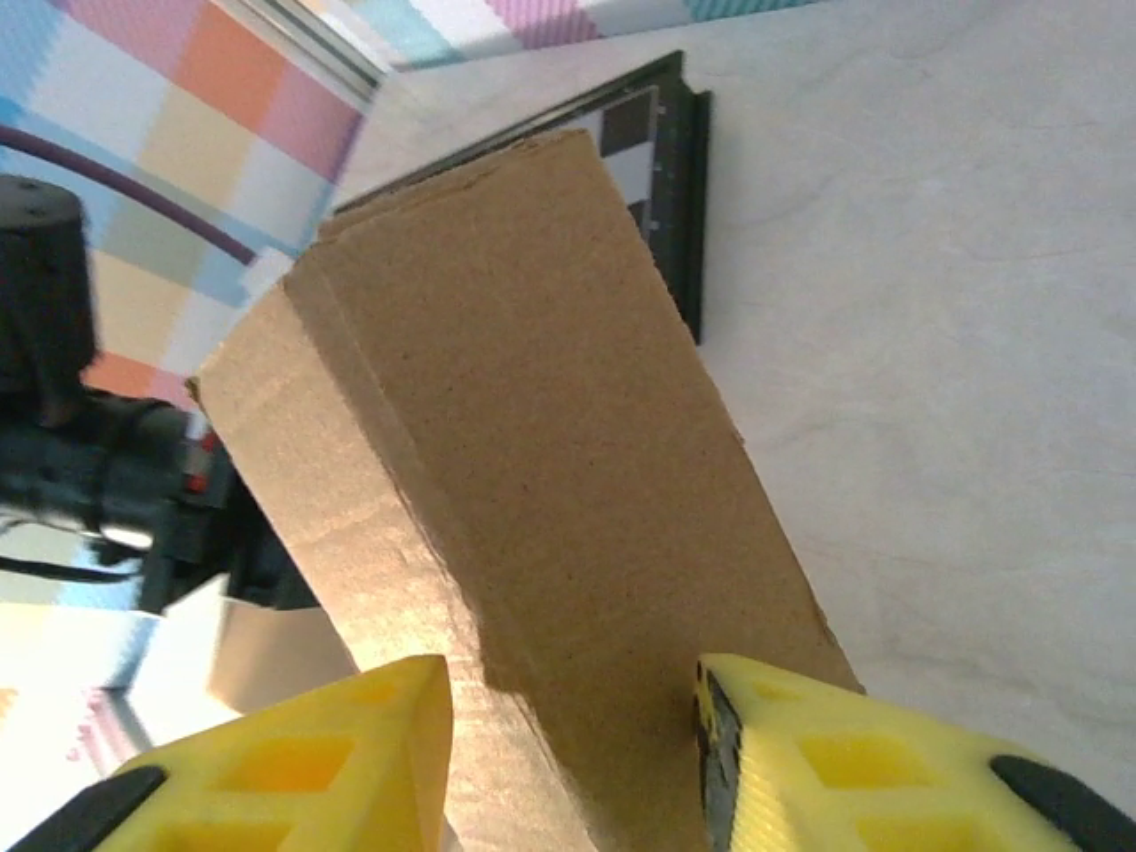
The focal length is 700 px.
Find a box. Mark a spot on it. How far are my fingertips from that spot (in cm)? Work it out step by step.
Where the fingertips would meet: pixel (570, 691), depth ≈ 9.3 cm
Box: pixel (515, 462), depth ≈ 8.9 cm
Ahead = object depth - fingertip depth = 8.9 - 9.3 = -0.4 cm
Right of the fingertips ≈ -0.7 cm
Down from the fingertips ≈ -3.1 cm
Total distance = sqrt(ahead^2 + right^2 + down^2) = sqrt((-0.4)^2 + (-0.7)^2 + (-3.1)^2) = 3.2 cm
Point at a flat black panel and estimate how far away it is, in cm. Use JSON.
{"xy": [675, 176], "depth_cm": 40.3}
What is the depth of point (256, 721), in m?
0.072
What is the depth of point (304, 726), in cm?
7.2
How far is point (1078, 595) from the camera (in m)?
0.269
